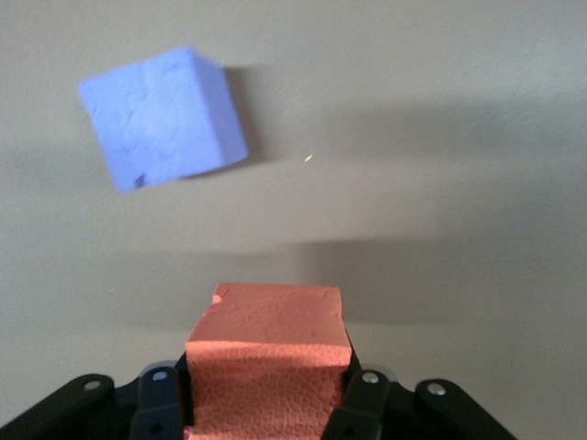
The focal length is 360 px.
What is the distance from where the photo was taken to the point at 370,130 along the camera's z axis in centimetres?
22.6

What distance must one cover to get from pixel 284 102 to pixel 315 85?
0.072 ft

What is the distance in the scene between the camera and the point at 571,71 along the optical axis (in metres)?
0.207

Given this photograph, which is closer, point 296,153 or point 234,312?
point 234,312

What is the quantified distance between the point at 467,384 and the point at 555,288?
96mm

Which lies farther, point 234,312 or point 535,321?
point 535,321

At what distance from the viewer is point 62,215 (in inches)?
10.31

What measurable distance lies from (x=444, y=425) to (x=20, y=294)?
0.324 m

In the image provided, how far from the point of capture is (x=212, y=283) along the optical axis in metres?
0.266

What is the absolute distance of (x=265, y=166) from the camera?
9.40 inches

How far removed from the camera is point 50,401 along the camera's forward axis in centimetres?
9.9

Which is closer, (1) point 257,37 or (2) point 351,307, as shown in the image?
(1) point 257,37

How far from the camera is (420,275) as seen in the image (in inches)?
9.84

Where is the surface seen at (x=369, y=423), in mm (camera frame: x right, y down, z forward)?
(18, 48, 85)

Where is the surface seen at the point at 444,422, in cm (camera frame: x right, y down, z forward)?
(4.0, 5.3, 9.5)

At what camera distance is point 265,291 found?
0.582 ft

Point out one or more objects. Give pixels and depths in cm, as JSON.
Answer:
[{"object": "blue block", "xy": [163, 118], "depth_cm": 17.9}, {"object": "orange block", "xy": [269, 360], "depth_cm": 12.6}]

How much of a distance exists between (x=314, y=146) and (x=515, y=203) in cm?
13.7
